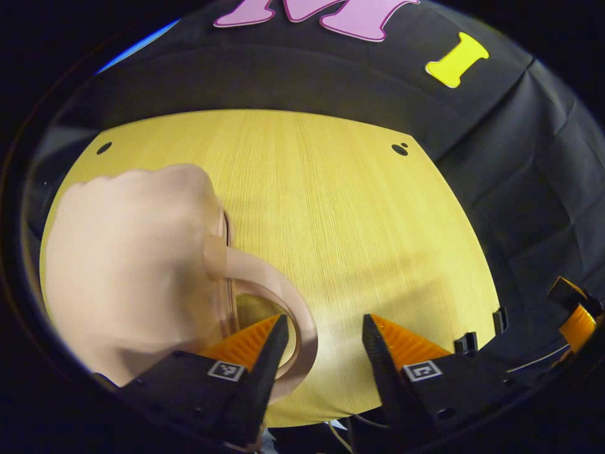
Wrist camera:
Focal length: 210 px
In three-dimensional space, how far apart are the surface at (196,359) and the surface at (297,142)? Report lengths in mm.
470 mm.
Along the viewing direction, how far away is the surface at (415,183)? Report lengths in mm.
460 mm.
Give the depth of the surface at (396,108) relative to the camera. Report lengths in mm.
476 mm.
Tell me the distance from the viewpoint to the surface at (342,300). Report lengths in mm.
267 mm.
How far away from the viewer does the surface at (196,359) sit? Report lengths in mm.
67 mm.
